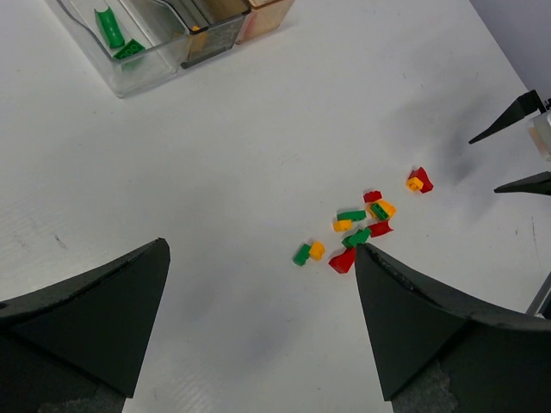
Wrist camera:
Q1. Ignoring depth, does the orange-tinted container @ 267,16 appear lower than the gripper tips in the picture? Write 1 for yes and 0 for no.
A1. 0

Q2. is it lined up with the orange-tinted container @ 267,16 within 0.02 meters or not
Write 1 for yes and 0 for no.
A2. 0

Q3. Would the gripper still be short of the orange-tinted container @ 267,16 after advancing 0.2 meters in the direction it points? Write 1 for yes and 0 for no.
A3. 1

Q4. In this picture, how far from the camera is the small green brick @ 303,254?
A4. 0.374 meters

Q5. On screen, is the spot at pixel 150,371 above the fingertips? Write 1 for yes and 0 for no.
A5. 0

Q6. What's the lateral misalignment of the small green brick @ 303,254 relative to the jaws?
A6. right 0.037 meters

